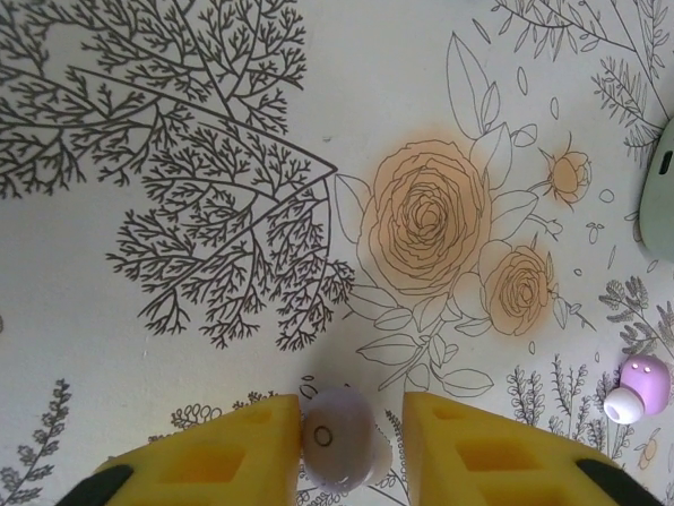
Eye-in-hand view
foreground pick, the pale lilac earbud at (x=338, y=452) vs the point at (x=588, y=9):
the pale lilac earbud at (x=338, y=452)
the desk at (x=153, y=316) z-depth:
8.1 centimeters
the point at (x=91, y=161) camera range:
7.3 centimeters
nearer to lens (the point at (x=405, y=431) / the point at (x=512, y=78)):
the point at (x=405, y=431)
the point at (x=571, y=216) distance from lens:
13.6 centimeters
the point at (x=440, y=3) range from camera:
10.1 centimeters
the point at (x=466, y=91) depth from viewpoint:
10.9 centimeters
